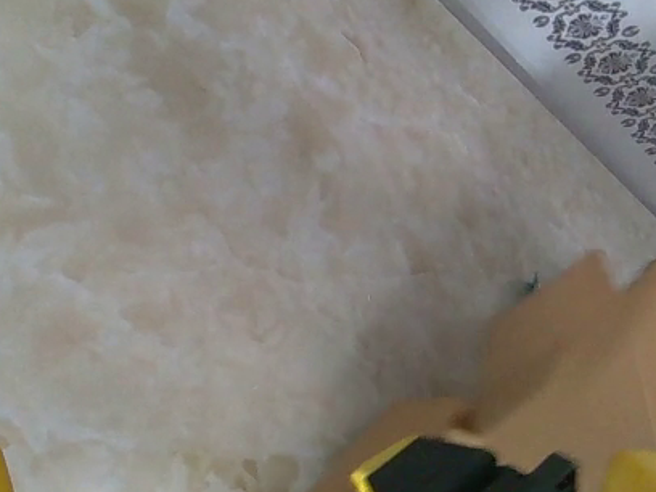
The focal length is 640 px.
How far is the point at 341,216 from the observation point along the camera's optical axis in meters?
0.427

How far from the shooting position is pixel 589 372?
413 millimetres

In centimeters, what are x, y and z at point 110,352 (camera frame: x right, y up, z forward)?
(-10.5, -5.1, 29.8)

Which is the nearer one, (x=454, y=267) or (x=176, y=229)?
(x=176, y=229)

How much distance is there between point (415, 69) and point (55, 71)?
30.2cm

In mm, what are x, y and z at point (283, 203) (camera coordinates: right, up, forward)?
(-28, 26, 393)

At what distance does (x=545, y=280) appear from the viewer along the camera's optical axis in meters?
0.593

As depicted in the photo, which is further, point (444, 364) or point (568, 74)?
point (568, 74)

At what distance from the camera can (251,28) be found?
40.5 centimetres

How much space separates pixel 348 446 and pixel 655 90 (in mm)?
503

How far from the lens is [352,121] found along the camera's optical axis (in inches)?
17.89

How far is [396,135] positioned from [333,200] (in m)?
0.094

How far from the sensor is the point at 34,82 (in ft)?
0.984

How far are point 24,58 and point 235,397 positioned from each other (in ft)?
0.666

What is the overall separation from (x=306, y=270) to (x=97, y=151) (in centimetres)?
14.5

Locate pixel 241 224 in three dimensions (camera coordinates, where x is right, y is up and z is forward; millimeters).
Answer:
(-50, 13, 368)

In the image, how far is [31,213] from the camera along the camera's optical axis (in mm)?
286

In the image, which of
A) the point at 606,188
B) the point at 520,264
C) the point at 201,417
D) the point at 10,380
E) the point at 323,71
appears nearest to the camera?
the point at 10,380

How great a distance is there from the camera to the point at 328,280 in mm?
406

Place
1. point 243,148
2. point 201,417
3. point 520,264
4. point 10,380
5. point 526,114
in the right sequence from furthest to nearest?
point 526,114 > point 520,264 > point 243,148 > point 201,417 > point 10,380

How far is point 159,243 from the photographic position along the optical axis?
329mm

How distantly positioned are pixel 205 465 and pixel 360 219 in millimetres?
196

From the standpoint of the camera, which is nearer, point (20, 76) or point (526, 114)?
point (20, 76)
